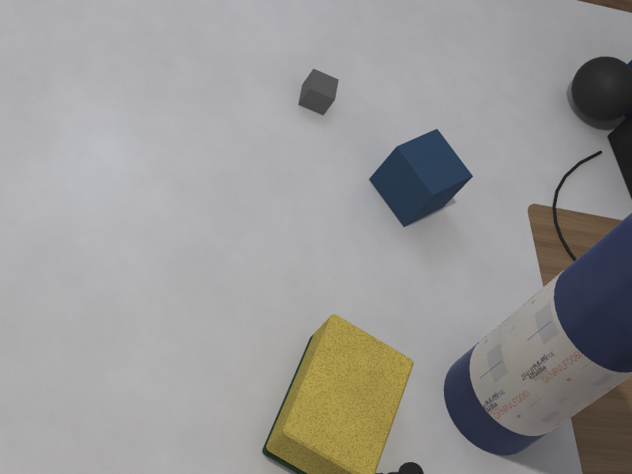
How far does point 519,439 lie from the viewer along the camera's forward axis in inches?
38.41

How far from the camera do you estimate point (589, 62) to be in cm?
123.4

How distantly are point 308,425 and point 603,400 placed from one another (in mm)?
310

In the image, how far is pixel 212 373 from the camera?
92.5cm

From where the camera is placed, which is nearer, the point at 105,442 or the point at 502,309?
the point at 105,442

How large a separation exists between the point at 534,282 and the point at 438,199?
122mm

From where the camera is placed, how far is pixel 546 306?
899 mm

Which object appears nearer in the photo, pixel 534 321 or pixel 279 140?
pixel 534 321

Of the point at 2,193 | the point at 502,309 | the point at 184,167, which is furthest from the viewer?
the point at 502,309

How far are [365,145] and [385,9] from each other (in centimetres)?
17.4

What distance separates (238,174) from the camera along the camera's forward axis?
1.031 metres

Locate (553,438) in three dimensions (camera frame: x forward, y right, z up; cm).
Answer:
(103.2, 19.2, -16.4)

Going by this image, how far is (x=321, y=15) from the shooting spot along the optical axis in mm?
1170

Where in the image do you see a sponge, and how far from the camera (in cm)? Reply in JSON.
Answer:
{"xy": [339, 403], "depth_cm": 91.1}

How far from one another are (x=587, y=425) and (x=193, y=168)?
387 mm

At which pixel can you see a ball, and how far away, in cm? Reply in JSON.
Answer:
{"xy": [603, 88], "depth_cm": 121.3}

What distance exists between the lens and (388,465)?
950 millimetres

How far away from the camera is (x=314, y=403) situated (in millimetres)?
902

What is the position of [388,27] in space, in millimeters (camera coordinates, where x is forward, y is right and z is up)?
(1202, 68, 198)
